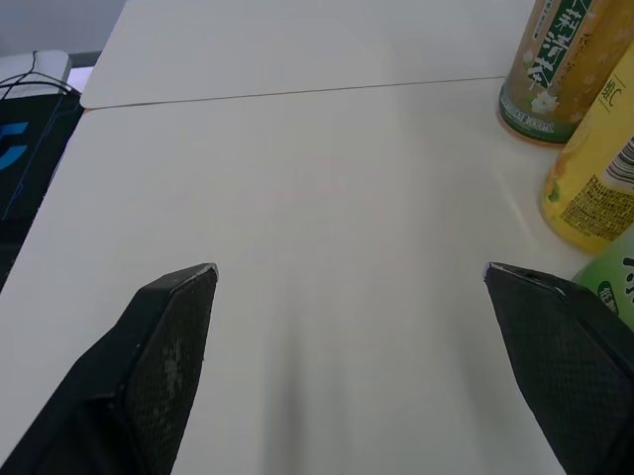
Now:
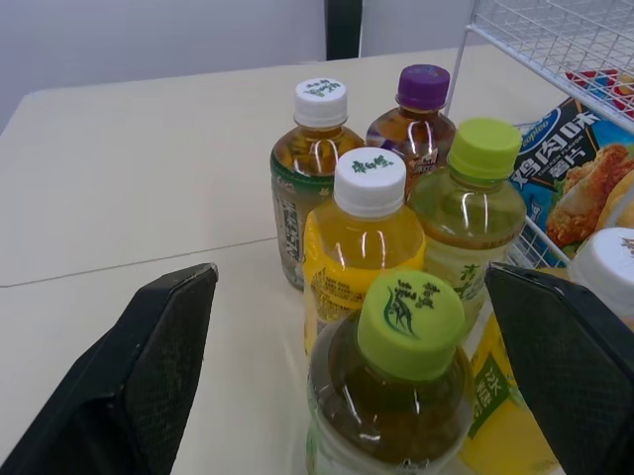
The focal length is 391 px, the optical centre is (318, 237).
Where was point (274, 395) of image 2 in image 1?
[505, 244]
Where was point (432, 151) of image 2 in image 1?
out of view
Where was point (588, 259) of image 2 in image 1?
out of view
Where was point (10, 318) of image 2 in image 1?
[190, 131]
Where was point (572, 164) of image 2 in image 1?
out of view
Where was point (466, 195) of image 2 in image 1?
out of view
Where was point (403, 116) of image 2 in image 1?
out of view
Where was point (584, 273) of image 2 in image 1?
out of view
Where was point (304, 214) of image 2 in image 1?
[608, 3]
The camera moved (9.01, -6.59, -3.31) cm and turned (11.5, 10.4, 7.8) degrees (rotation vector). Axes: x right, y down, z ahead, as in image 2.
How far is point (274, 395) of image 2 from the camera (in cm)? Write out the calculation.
Match in image 1: (505, 244)
Lens distortion: small
Without the rotation = (505, 244) rotated by (-11.5, -10.4, -7.8) degrees = (431, 301)
Parallax in x = 431 − 274 = 157 px
Pixels from centre = 431 − 318 = 113 px
Depth = (focal length × move right − pixels from centre × move ahead) / parallax = (391 × 9.01 − 113 × (-3.31)) / 157 = (3522.91 − (-374.03)) / 157 = 3896.94 / 157 = 24.8 cm
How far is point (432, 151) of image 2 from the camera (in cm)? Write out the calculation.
Match in image 1: out of view, so can't triangulate
Estimated depth ≈ 23.9 cm
